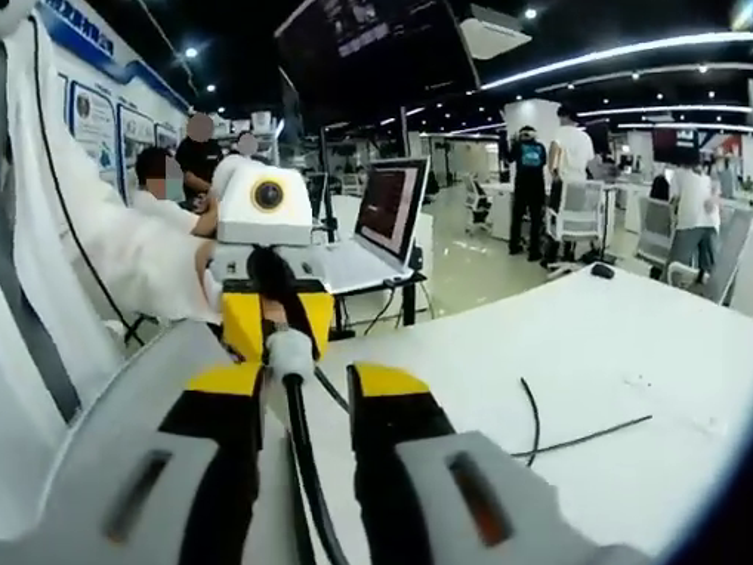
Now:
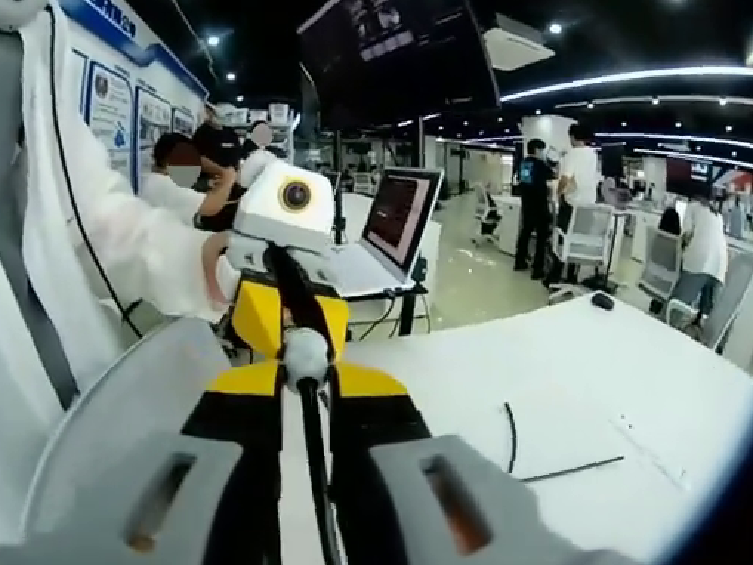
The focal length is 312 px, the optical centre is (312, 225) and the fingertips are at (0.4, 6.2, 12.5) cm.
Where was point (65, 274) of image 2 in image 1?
[61, 288]
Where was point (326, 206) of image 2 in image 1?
[301, 201]
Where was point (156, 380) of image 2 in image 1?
[159, 387]
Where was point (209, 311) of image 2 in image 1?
[208, 313]
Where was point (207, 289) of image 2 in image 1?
[203, 287]
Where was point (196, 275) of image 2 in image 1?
[192, 280]
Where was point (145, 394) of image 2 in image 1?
[150, 402]
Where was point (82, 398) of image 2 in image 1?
[87, 410]
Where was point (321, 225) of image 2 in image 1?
[300, 220]
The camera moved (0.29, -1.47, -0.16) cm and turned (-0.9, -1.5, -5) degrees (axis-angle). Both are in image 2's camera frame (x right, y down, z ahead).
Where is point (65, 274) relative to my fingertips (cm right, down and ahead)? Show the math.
In image 1: (61, 288)
Lens distortion: too large to triangulate
Depth by eye ≈ 21.2 cm
Right of the camera ≈ -22.1 cm
Down from the camera ≈ 4.4 cm
Offset = (right, down, depth) - fingertips = (-22.1, 4.4, 21.2) - (0.4, 6.2, 12.5) = (-22.5, -1.8, 8.7) cm
Between the fingers? no
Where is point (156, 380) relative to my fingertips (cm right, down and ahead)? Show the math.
In image 1: (159, 387)
Lens distortion: too large to triangulate
Depth by eye ≈ 24.9 cm
Right of the camera ≈ -15.3 cm
Down from the camera ≈ 15.2 cm
Offset = (right, down, depth) - fingertips = (-15.3, 15.2, 24.9) - (0.4, 6.2, 12.5) = (-15.7, 9.0, 12.4) cm
Between the fingers? no
